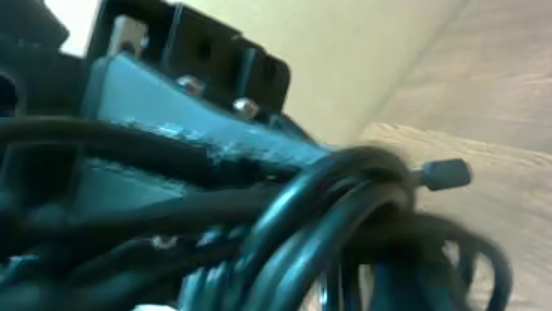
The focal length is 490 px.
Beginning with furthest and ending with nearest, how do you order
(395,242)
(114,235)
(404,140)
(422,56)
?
(422,56) > (404,140) > (395,242) > (114,235)

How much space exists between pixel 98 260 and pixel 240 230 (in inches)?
0.98

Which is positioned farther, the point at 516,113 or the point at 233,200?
the point at 516,113

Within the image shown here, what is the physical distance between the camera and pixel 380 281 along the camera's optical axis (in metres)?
0.111

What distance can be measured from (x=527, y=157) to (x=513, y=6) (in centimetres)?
41.0

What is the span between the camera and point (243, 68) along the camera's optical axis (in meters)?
0.179

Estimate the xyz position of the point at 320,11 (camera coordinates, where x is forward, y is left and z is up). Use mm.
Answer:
(995, -85, 287)

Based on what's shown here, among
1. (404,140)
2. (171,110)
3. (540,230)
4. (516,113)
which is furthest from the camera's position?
(404,140)

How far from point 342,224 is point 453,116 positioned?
778 mm

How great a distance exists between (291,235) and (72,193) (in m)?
0.073

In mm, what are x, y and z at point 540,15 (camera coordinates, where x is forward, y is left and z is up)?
(823, -418, 221)

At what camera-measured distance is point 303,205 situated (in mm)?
86

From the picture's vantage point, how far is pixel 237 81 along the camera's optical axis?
0.178 meters

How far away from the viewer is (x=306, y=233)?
8.6cm

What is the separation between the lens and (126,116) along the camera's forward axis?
0.133m

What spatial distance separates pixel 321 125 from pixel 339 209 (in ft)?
3.119

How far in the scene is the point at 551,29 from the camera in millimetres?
778

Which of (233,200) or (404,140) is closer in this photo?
(233,200)

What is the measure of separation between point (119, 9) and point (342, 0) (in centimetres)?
89.9

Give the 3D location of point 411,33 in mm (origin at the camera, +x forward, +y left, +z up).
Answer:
(1040, -275, 248)

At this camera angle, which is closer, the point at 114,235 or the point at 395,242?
the point at 114,235

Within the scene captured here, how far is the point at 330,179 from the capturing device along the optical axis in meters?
0.092

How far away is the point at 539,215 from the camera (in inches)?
21.63
